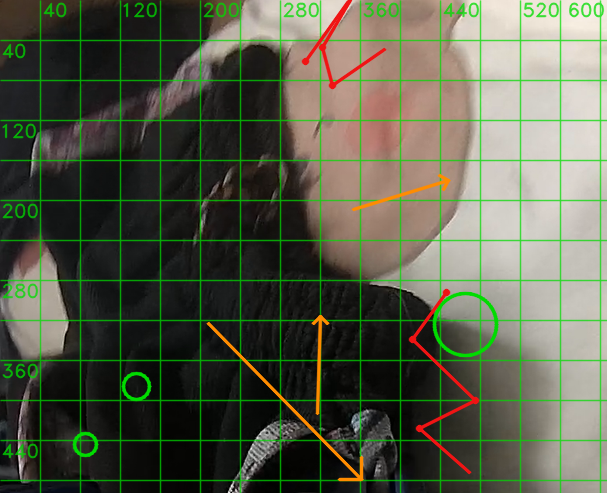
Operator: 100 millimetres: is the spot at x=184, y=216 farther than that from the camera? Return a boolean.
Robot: True
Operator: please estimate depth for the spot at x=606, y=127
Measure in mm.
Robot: Measured from the camera, the spot at x=606, y=127 is 169 millimetres away.
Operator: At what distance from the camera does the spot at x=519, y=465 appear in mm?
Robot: The spot at x=519, y=465 has a depth from the camera of 156 millimetres.
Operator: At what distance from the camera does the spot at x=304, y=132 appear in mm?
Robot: Along the camera's viewing axis, the spot at x=304, y=132 is 307 millimetres out.
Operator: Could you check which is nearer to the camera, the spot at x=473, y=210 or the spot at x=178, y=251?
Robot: Between the spot at x=473, y=210 and the spot at x=178, y=251, the one closer to the camera is the spot at x=473, y=210.
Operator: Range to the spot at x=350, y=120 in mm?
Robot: Along the camera's viewing axis, the spot at x=350, y=120 is 279 millimetres out.
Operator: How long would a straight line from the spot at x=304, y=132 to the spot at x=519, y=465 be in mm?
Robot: The 3D distance between the spot at x=304, y=132 and the spot at x=519, y=465 comes to 208 millimetres.
